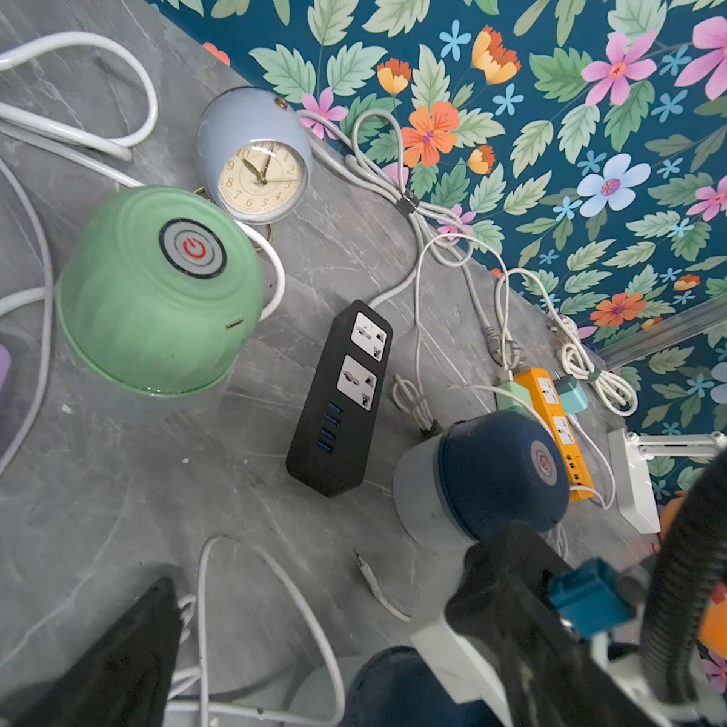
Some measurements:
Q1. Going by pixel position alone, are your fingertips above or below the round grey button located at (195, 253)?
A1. Below.

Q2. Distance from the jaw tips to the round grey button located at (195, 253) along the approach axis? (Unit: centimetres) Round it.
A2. 12 centimetres.

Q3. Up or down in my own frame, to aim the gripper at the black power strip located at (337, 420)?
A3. Down.

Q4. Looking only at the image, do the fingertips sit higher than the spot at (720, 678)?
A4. Yes.

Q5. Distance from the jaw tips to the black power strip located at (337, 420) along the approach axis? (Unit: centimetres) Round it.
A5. 19 centimetres.

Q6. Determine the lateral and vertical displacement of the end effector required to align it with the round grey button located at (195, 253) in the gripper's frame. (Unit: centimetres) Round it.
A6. 6 centimetres left, 5 centimetres up.

